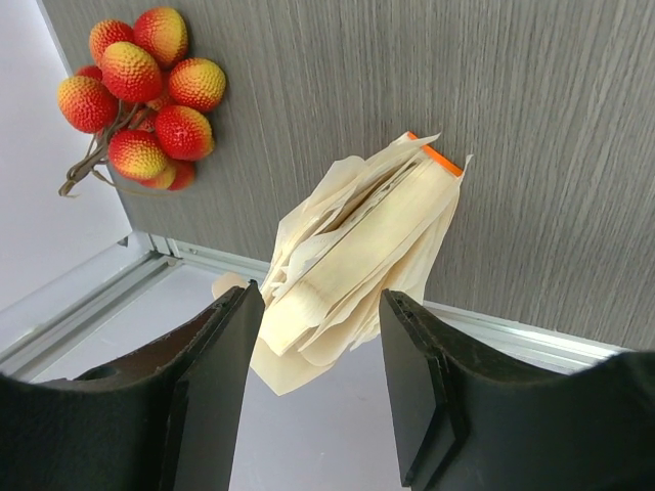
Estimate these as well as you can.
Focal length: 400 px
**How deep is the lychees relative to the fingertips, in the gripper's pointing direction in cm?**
17.2 cm

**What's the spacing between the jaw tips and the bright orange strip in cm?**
14.5 cm

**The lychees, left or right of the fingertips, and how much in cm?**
Left 12.5 cm

